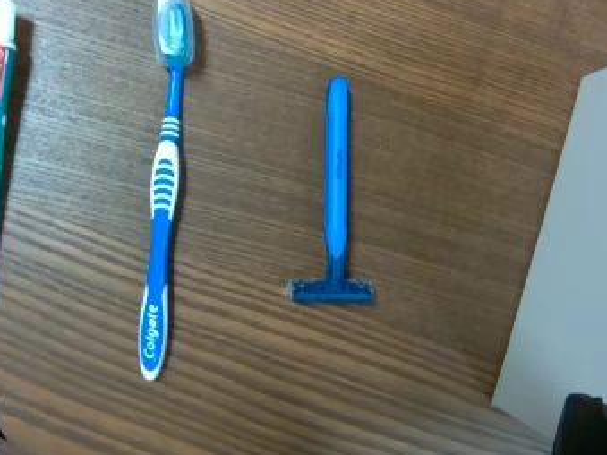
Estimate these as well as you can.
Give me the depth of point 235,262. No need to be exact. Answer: roughly 29 centimeters
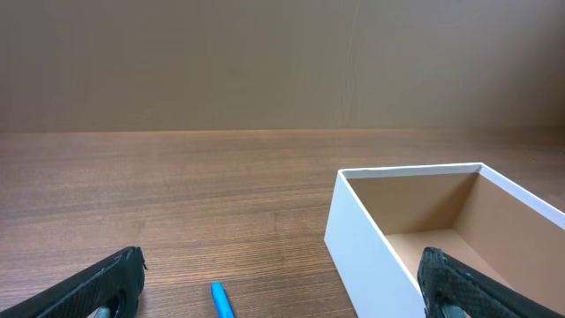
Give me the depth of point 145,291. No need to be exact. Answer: roughly 27 centimeters
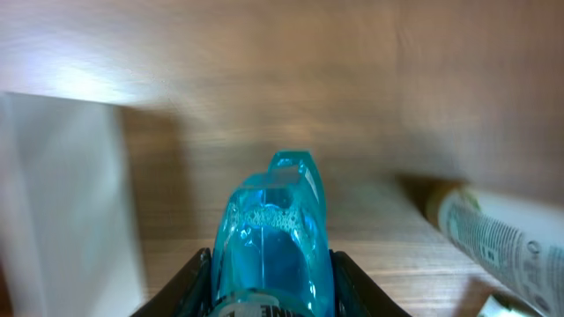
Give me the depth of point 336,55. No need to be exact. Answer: roughly 23 centimeters
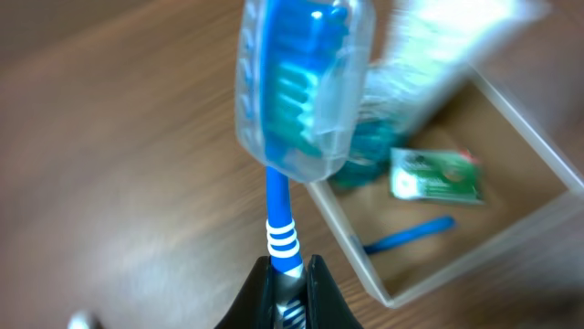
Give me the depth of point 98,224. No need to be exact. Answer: roughly 36 centimeters
